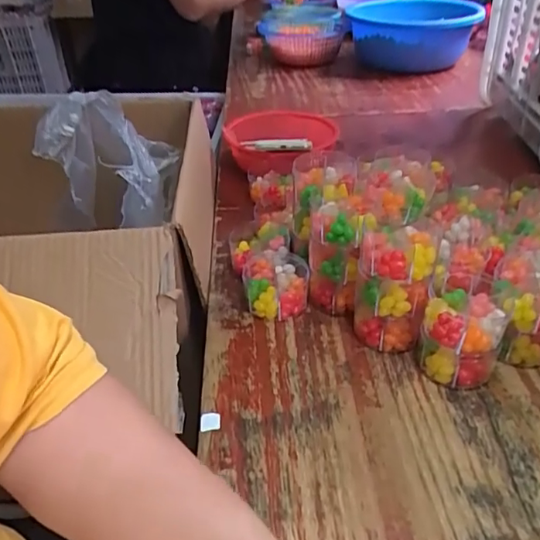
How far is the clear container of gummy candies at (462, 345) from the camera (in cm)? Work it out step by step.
Opposite edges: (462, 289), (462, 388)
Actual size ≈ 8.6 cm
Size in pixels = 388 - 289 = 99 px
Focal length ≈ 530 px
Depth = focal length × actual size / size in pixels = 530 × 8.6 / 99 = 46.0 cm
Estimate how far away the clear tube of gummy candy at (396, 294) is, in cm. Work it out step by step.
Opposite edges: (407, 225), (387, 352)
Actual size ≈ 11.7 cm
Size in pixels = √((407 - 387)² + (352 - 225)²) = 129 px
Depth = focal length × actual size / size in pixels = 530 × 11.7 / 129 = 48.1 cm
